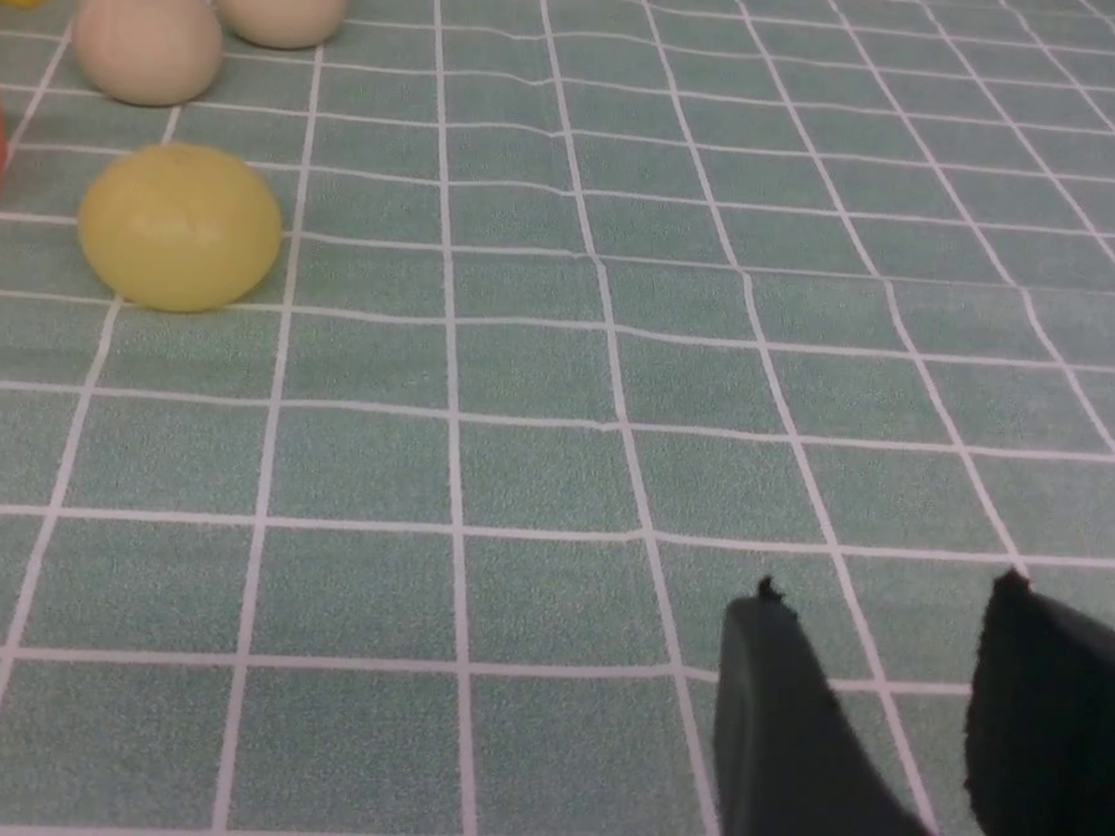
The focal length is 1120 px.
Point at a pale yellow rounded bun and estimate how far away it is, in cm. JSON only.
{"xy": [148, 31], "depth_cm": 39.3}
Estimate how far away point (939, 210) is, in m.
0.400
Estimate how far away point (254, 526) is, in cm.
26.9
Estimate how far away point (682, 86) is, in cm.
45.2
